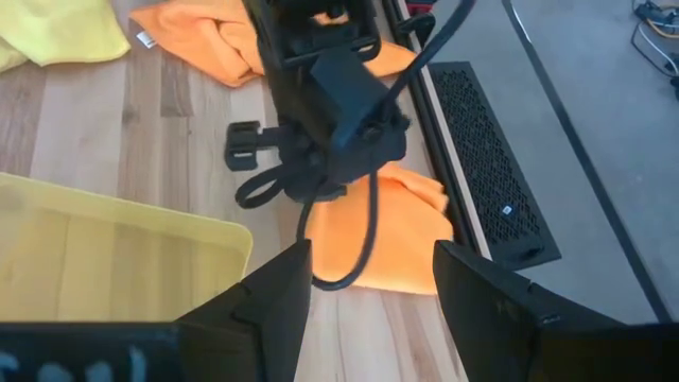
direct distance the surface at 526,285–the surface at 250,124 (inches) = 13.1
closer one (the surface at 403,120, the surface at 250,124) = surface at 403,120
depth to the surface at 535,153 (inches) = 67.1
